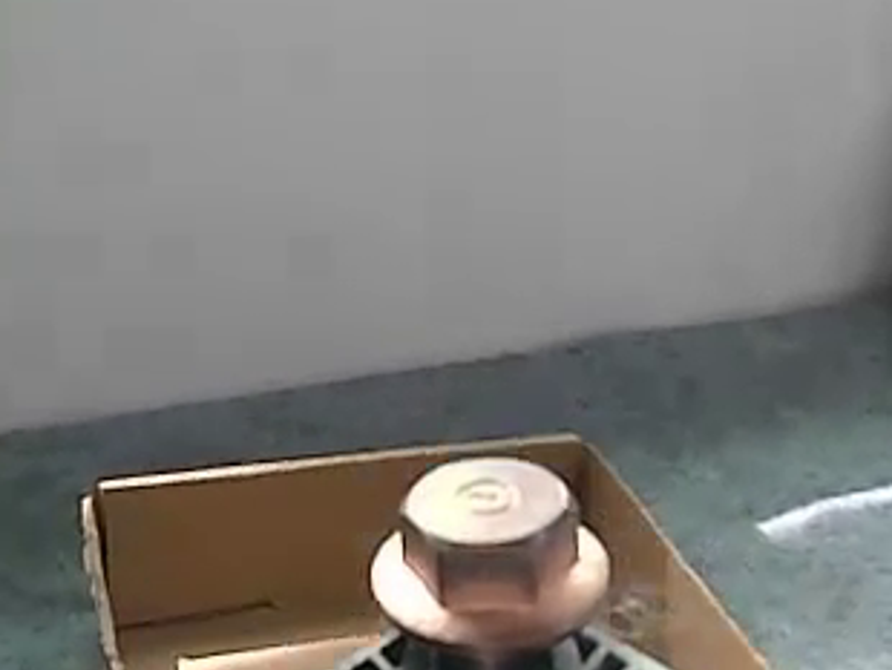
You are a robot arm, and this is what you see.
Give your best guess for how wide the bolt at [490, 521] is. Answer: around 16 millimetres
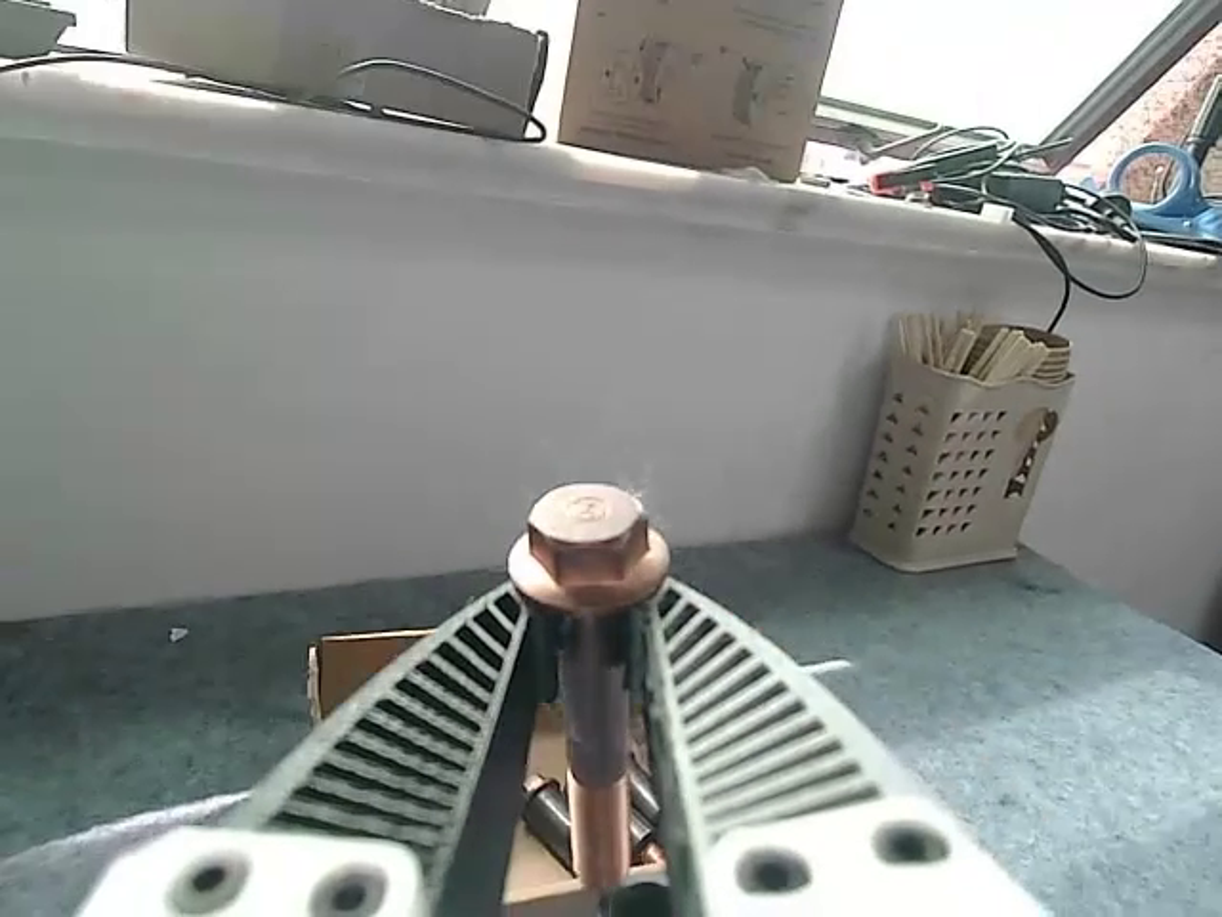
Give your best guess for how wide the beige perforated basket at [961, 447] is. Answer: around 139 millimetres
